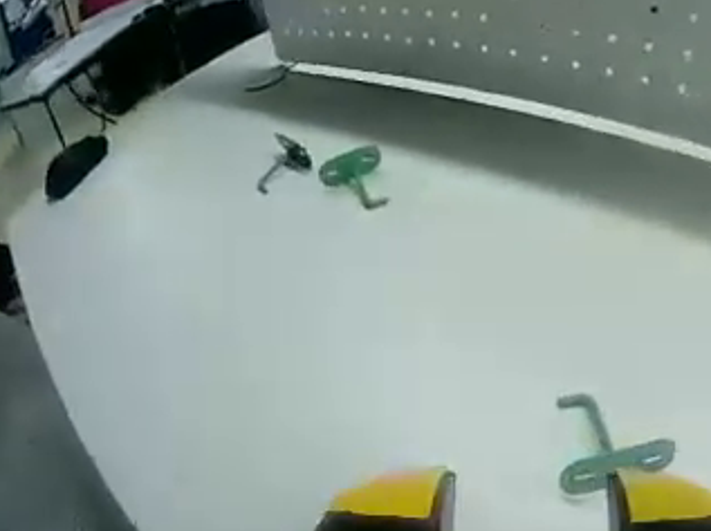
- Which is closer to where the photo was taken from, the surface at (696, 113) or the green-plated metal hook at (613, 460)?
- the green-plated metal hook at (613, 460)
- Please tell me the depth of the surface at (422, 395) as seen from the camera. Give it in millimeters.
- 197 mm
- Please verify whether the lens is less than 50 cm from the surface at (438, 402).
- yes
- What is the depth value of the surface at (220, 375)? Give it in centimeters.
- 24 cm
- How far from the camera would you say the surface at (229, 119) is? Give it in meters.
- 0.47 m
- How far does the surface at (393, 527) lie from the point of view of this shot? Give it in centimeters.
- 8 cm
